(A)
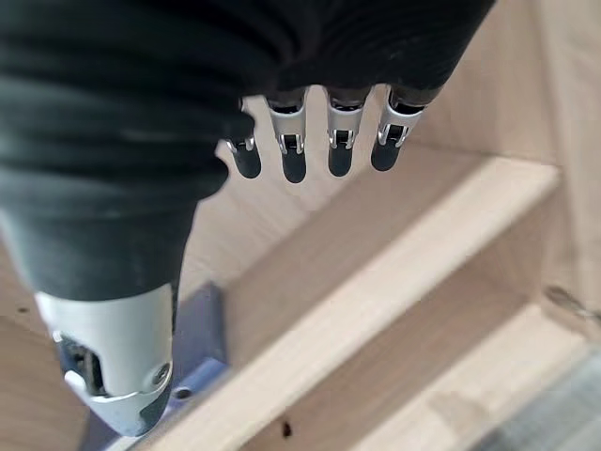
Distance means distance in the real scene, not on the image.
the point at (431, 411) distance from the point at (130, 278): 69 centimeters
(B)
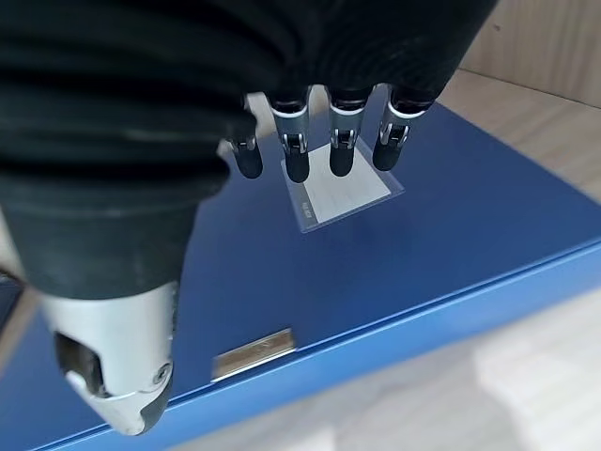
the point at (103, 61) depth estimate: 4 centimeters
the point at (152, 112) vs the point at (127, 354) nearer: the point at (152, 112)
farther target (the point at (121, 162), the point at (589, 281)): the point at (589, 281)
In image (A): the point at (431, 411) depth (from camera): 58 centimeters
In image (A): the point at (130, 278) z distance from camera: 7 centimeters
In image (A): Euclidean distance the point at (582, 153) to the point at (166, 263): 41 centimeters
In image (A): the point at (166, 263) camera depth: 7 centimeters
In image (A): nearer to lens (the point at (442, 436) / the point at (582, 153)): the point at (582, 153)
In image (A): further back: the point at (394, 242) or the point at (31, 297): the point at (31, 297)
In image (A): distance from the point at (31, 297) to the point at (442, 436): 78 centimeters
